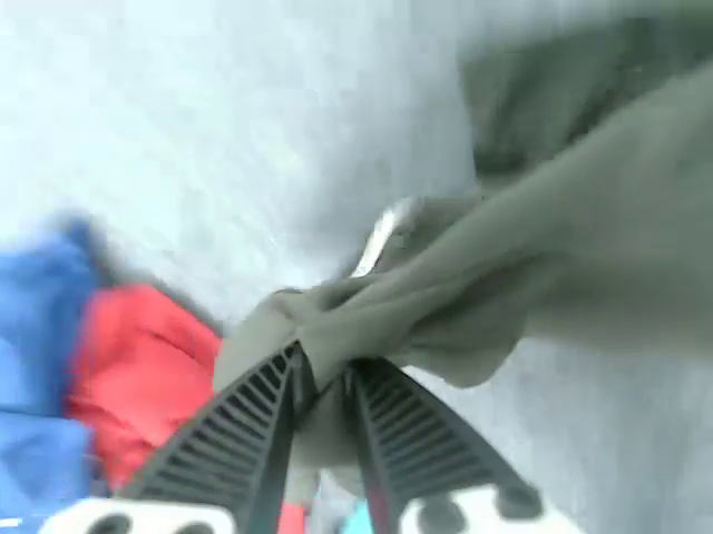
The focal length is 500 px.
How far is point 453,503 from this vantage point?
75mm

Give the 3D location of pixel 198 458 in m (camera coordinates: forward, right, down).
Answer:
(0.086, -0.027, 0.033)

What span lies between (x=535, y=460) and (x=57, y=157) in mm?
309

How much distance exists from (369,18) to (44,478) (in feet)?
0.839

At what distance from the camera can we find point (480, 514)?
73 millimetres

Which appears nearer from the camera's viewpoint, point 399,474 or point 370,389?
point 399,474

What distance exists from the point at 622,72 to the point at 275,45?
6.48 inches

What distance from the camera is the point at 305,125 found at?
0.263m

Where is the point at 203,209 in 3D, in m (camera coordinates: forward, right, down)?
(0.277, -0.083, -0.032)

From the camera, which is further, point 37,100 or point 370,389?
point 37,100

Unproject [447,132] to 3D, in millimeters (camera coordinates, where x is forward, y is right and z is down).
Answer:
(250, 46, -67)

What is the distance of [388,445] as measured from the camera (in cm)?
9.4

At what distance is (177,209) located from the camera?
28.0cm

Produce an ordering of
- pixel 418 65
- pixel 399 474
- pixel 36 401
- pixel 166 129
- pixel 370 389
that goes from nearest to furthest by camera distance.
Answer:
1. pixel 399 474
2. pixel 370 389
3. pixel 36 401
4. pixel 418 65
5. pixel 166 129

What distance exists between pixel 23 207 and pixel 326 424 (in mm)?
266

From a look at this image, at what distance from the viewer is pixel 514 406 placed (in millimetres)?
254

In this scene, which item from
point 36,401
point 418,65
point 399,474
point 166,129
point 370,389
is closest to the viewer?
point 399,474

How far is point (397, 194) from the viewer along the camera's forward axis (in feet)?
0.845

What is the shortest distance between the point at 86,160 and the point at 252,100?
0.105 m

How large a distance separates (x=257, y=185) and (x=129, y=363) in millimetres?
110

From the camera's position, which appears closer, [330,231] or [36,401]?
[36,401]

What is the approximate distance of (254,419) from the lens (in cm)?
9.9

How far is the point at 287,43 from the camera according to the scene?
259 millimetres
